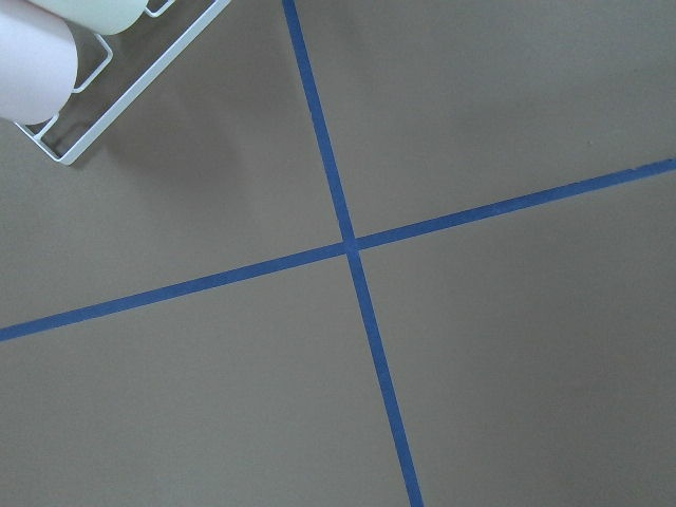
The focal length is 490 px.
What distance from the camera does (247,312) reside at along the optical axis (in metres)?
0.38

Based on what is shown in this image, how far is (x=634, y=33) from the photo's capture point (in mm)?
390

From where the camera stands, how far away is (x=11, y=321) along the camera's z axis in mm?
386

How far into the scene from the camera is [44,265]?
1.271 feet

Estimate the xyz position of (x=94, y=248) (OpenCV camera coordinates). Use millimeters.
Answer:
(-192, -6, 387)

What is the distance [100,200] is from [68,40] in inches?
5.11

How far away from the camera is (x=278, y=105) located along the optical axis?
0.39 m

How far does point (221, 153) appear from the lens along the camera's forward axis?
0.39m

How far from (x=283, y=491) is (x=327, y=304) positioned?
148mm

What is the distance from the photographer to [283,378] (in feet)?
1.25

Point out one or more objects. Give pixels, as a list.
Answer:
- wire rack (110, 117)

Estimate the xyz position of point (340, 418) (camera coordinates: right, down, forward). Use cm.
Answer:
(0.2, 12.6, 38.0)

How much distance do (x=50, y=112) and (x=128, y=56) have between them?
112mm

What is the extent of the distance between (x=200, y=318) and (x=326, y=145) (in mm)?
169

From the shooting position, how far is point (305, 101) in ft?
1.28
